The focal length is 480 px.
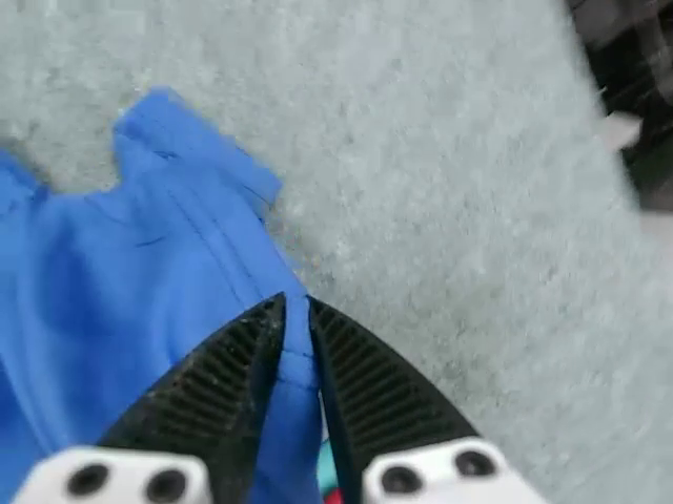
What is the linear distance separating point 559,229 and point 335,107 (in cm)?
14.2

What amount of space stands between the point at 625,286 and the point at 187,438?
0.28 meters

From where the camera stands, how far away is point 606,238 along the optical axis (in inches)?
10.63

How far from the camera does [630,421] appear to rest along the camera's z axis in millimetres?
297

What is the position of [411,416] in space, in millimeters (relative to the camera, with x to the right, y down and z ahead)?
(16, 32, 91)

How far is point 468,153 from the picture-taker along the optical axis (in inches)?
9.05

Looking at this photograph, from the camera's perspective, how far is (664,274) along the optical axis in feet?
0.95

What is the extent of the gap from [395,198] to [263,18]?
0.09m

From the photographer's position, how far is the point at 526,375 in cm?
26.0

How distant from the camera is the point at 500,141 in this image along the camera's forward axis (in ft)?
0.77

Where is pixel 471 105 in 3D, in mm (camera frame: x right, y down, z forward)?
(67, -67, 227)

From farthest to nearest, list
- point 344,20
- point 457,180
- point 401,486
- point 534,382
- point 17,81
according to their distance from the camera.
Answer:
point 534,382, point 457,180, point 344,20, point 17,81, point 401,486

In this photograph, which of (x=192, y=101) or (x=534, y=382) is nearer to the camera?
(x=192, y=101)

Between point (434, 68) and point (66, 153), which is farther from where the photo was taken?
point (434, 68)

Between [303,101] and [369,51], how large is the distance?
0.122 ft

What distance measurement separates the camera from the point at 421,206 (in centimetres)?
22.4

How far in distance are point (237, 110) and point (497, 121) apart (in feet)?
0.42

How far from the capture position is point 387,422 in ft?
0.29

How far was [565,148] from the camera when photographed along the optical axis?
0.823 ft

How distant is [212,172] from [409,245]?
10.0 cm

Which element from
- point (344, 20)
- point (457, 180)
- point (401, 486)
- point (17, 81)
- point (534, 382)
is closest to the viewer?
point (401, 486)

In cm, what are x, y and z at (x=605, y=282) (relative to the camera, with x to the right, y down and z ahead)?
(15.7, 2.1, 27.4)
